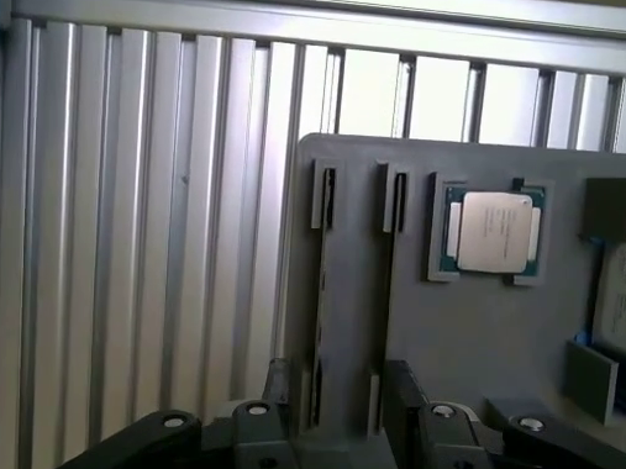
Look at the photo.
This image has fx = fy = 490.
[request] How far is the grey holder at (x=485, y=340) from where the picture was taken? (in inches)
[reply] 10.9 inches
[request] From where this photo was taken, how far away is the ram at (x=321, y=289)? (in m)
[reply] 0.254 metres
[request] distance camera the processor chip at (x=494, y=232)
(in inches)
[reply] 10.2 inches
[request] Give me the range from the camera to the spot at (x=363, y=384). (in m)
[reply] 0.275 metres
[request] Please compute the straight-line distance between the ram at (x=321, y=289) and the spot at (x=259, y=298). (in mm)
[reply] 42 millimetres
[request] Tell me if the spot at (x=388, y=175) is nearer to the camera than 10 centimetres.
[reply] no
